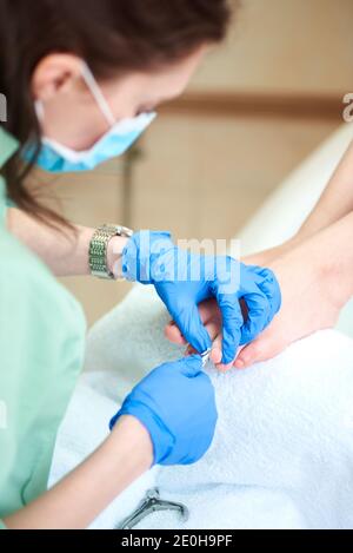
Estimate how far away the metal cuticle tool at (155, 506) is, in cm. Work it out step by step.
Edge pixels: (116, 526), (188, 514)
True size across the line of sight ≈ 5.6 cm
Size in the image = √((188 - 116)² + (526 - 514)²) = 73 px
Focal length ≈ 1270 px
Distance from the camera = focal length × true size / size in the image = 1270 × 5.6 / 73 = 97.4 cm
